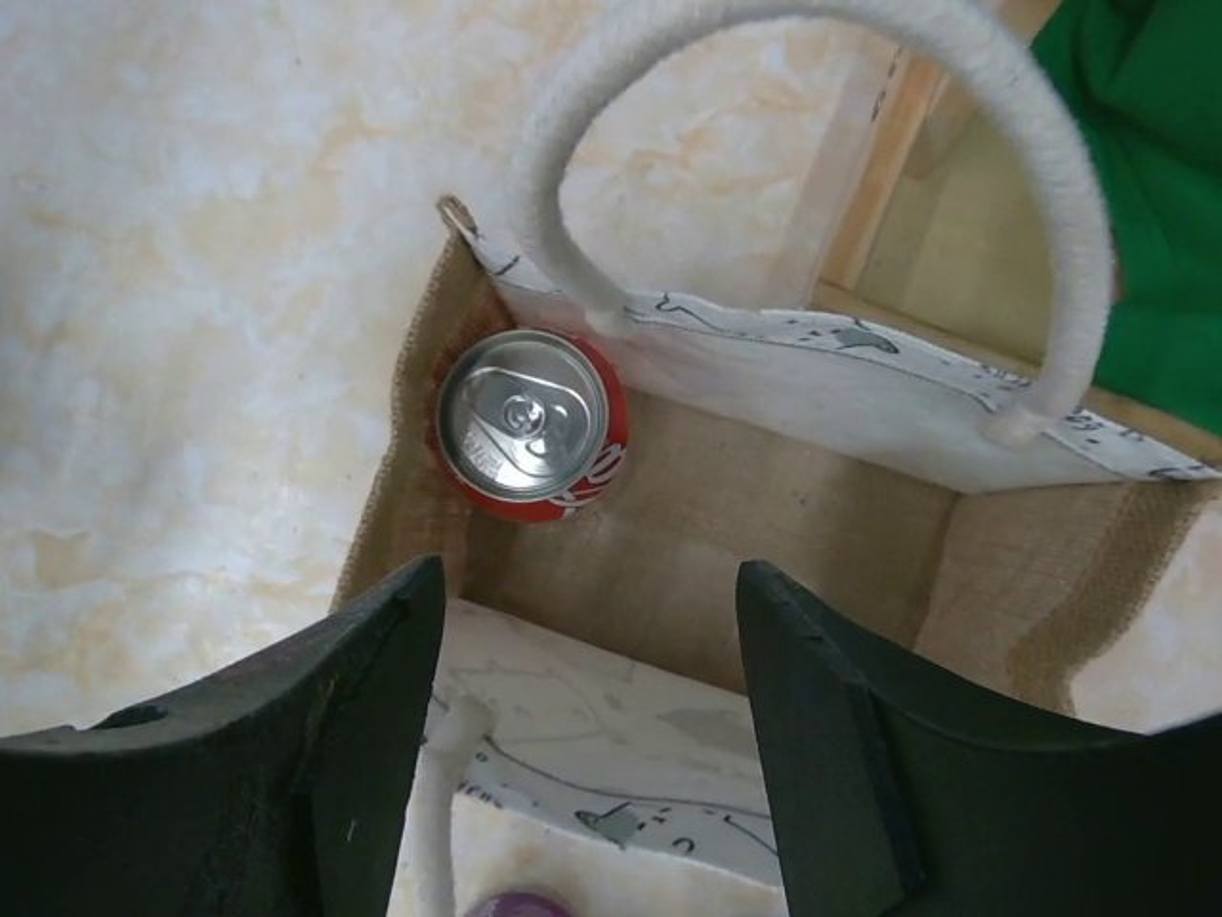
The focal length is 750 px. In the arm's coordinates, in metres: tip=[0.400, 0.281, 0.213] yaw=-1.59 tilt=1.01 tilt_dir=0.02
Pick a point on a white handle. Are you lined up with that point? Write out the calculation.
White handle: at (638, 33)
Spot straight below the gripper: (620, 565)
Error right in the image ≈ 0.009 m
Error up in the image ≈ 0.073 m
Image right, in the arm's axes = (cos(yaw), sin(yaw)) = (cos(-1.59), sin(-1.59)) = (-0.019, -1.000)
Image up, in the arm's axes = (-sin(yaw), cos(yaw)) = (1.000, -0.019)
Move = error right × image right + error up × image up = 0.009 × (-0.019, -1.000) + 0.073 × (1.000, -0.019) = (0.073, -0.010) m
New position = tip + move = (0.400, 0.281) + (0.073, -0.010) = (0.473, 0.271) m
Distance to move = √(0.073² + (-0.010)²) = 0.074 m
Lined up (within 0.02 m)? 0.074 ≥ 0.02, so no
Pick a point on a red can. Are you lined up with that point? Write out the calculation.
Red can: at (531, 405)
Spot straight below the gripper: (620, 565)
Error right in the image ≈ -0.025 m
Error up in the image ≈ 0.049 m
Image right, in the arm's axes = (cos(yaw), sin(yaw)) = (cos(-1.59), sin(-1.59)) = (-0.019, -1.000)
Image up, in the arm's axes = (-sin(yaw), cos(yaw)) = (1.000, -0.019)
Move = error right × image right + error up × image up = -0.025 × (-0.019, -1.000) + 0.049 × (1.000, -0.019) = (0.049, 0.024) m
New position = tip + move = (0.400, 0.281) + (0.049, 0.024) = (0.449, 0.305) m
Distance to move = √(0.049² + 0.024²) = 0.055 m
Lined up (within 0.02 m)? 0.055 ≥ 0.02, so no
